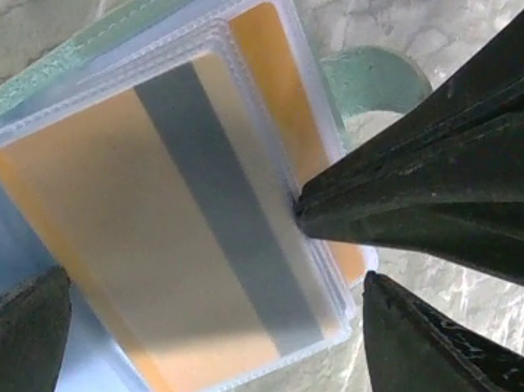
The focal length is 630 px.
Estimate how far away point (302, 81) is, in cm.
15.3
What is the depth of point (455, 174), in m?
0.110
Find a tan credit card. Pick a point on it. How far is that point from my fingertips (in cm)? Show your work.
Where the fingertips would meet: pixel (214, 283), depth ≈ 14.9 cm
Tan credit card: pixel (144, 183), depth ≈ 13.8 cm
Ahead = object depth − fingertip depth = 13.8 − 14.9 = -1.1 cm
Right of the fingertips ≈ -1.5 cm
Down from the fingertips ≈ -2.3 cm
Total distance = √(ahead² + right² + down²) = √((-1.1)² + (-1.5)² + (-2.3)²) = 3.0 cm
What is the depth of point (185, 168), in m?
0.140
